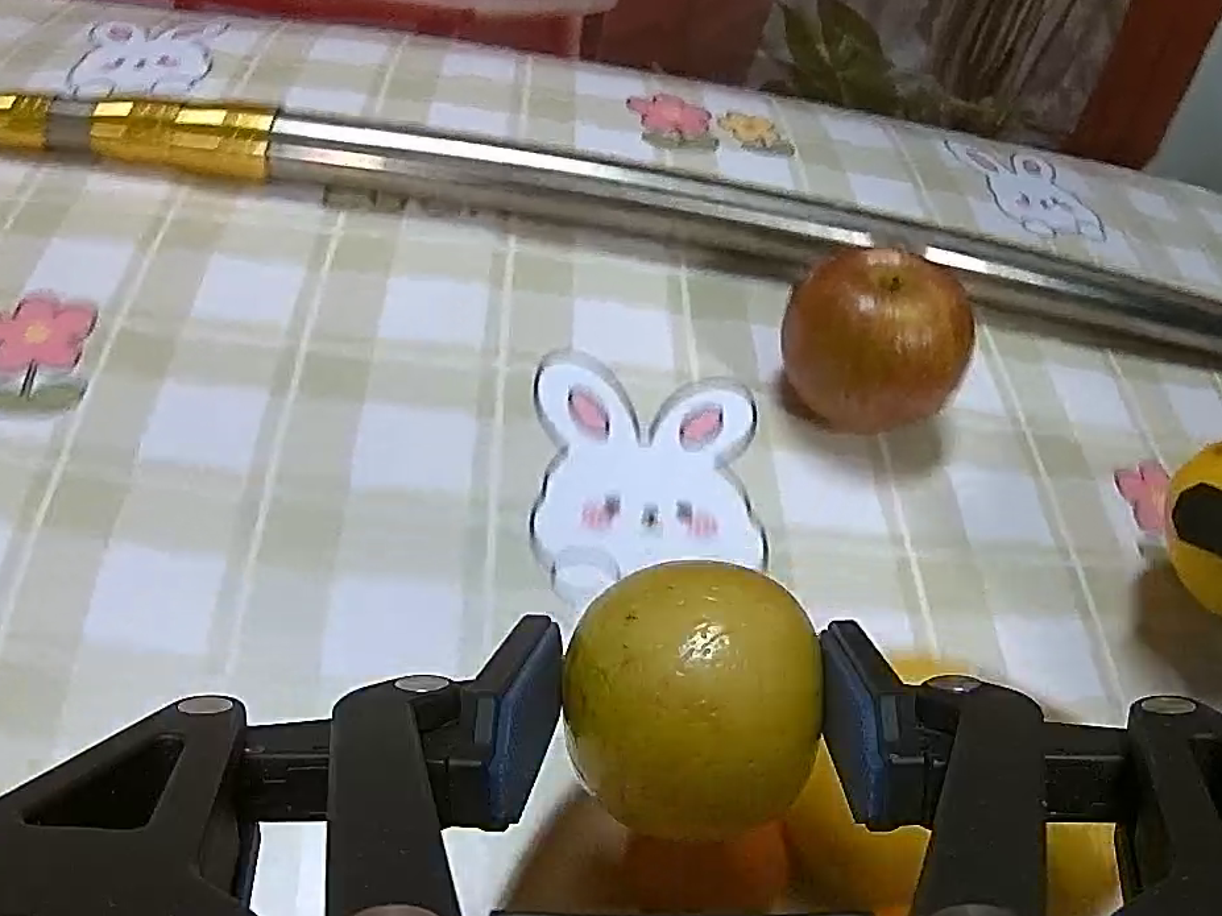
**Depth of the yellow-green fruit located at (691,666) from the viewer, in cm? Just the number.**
13.1

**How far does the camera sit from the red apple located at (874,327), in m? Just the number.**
0.301

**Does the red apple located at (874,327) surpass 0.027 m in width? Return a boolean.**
True

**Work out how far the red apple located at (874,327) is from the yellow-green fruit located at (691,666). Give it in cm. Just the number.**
18.9

